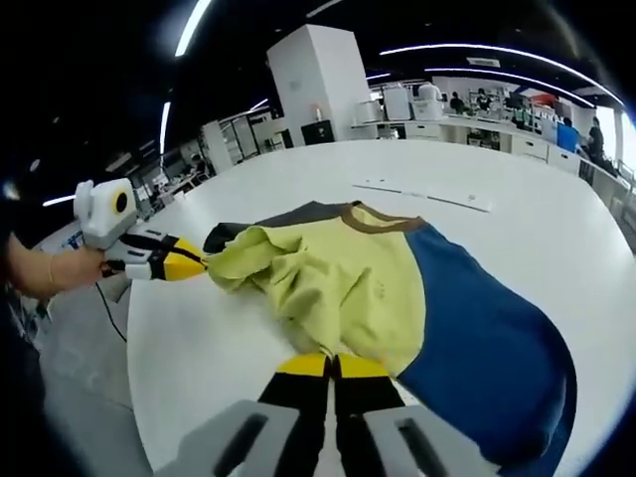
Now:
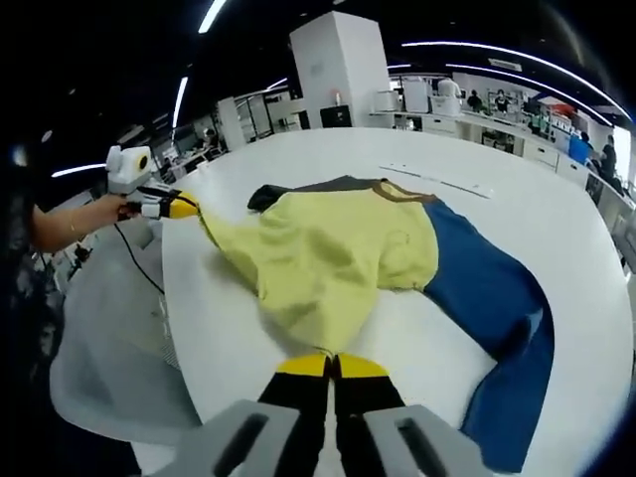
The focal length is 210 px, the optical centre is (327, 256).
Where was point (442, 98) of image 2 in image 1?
[424, 103]
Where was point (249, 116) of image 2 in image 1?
[235, 139]
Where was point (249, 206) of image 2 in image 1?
[205, 249]
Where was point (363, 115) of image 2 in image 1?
[345, 129]
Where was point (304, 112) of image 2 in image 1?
[287, 131]
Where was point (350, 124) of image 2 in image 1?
[333, 139]
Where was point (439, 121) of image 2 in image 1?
[423, 127]
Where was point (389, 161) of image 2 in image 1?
[364, 177]
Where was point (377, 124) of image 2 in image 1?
[360, 136]
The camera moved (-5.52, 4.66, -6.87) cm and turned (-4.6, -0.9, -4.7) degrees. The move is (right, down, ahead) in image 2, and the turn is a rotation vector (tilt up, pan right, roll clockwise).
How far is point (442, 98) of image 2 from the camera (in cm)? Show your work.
Same point in image 1: (424, 103)
Lens distortion: too large to triangulate
Depth ≈ 149.2 cm
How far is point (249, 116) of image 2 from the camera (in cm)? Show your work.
Same point in image 1: (235, 139)
Lens distortion: too large to triangulate
Depth ≈ 495.8 cm
